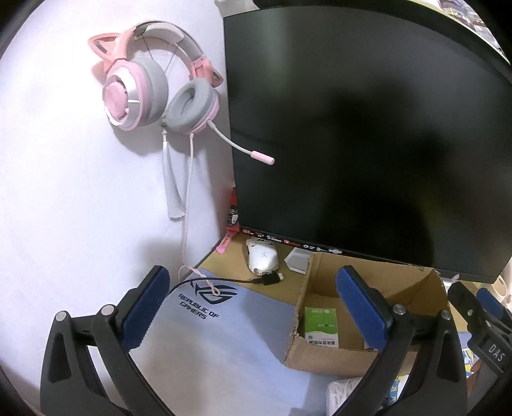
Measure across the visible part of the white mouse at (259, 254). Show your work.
Actual size ≈ 6.7 cm
Edges: (245, 259), (276, 250)
Apparent size = √((276 − 245)² + (259 − 250)²) = 32 px
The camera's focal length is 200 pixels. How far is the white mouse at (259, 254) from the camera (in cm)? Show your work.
Depth = focal length × actual size ÷ apparent size = 200 × 6.7 ÷ 32 = 41.9 cm
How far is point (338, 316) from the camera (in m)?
0.28
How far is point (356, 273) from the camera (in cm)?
9.1
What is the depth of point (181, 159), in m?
0.35
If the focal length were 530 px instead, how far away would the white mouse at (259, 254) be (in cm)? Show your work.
Depth = focal length × actual size ÷ apparent size = 530 × 6.7 ÷ 32 = 111.0 cm
